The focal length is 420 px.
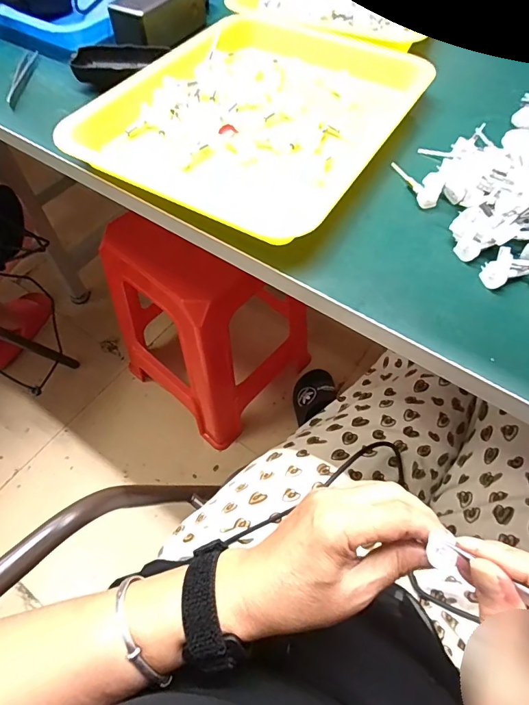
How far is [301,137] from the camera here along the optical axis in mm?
413

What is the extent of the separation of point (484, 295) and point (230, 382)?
0.597 metres

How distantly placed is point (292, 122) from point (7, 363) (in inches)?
42.15

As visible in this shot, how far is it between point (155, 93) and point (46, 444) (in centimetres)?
87.9

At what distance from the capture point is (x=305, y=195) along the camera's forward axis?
36.8 cm

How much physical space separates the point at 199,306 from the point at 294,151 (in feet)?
1.040

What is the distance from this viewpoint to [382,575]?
24.5cm

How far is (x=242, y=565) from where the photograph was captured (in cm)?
26.2

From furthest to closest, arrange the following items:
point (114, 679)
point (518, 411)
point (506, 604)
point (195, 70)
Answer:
point (195, 70), point (518, 411), point (114, 679), point (506, 604)

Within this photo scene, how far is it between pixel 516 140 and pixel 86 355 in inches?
42.62

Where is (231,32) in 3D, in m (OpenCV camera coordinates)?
(-0.039, -0.380, 0.493)

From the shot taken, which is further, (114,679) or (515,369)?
(515,369)

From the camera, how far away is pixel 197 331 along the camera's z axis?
67.9 cm

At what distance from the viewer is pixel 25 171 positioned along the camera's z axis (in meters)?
1.231

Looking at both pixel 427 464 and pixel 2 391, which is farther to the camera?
pixel 2 391

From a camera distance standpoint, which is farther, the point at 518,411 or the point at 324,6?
the point at 324,6

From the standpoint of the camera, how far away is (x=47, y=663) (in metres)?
0.240

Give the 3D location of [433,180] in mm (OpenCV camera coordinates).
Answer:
(151, -154, 371)

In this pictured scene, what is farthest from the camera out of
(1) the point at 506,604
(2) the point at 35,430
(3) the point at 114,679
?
(2) the point at 35,430

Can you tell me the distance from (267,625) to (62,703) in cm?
12.2

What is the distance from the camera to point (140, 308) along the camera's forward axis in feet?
3.304

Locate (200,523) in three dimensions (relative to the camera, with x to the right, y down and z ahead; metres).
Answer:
(-0.067, 0.179, 0.433)

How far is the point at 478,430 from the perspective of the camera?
0.474 meters
